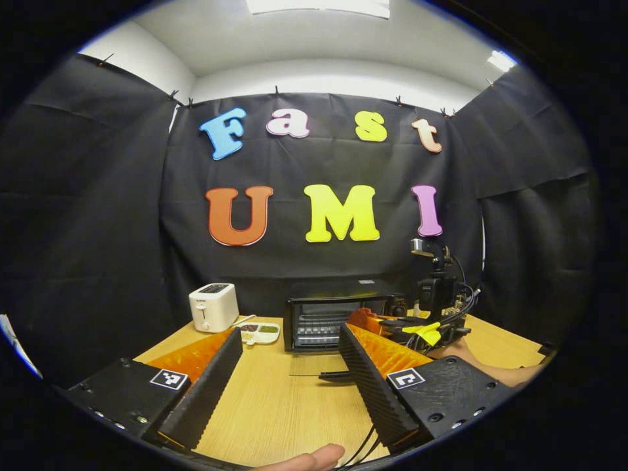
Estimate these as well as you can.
I'm trying to figure out if the spot at pixel x=428, y=140 or the spot at pixel x=327, y=255 is closer to the camera. Which?
That's the spot at pixel x=327, y=255.
ok so the spot at pixel x=298, y=141 and the spot at pixel x=139, y=199, which one is further away from the camera in this shot
The spot at pixel x=298, y=141 is farther.
How far is it from the spot at pixel x=428, y=140 over to the spot at pixel x=139, y=199?
Estimated: 1.558 m.
